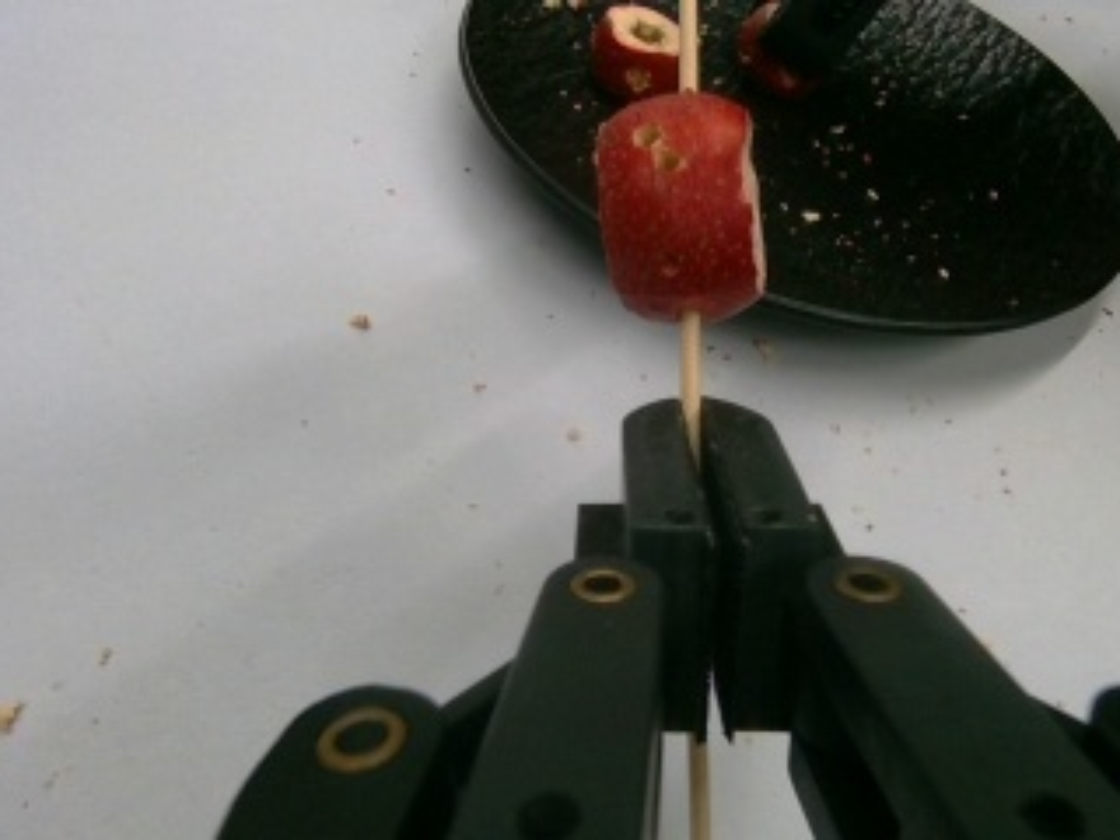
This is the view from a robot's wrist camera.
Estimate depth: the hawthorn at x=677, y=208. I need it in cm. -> Around 8.8 cm
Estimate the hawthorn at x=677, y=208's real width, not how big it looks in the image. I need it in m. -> Around 0.019 m
